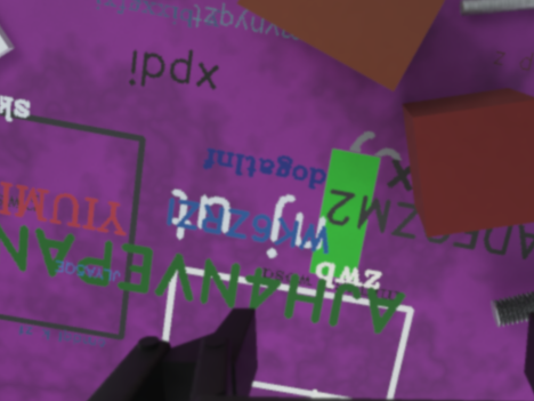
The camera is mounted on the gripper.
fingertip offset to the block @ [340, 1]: Left by 1.5 cm, up by 8.8 cm and forward by 5.8 cm
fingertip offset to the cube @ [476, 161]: Right by 3.1 cm, up by 3.6 cm and forward by 5.9 cm
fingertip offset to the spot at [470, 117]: Right by 2.8 cm, up by 5.1 cm and forward by 5.9 cm
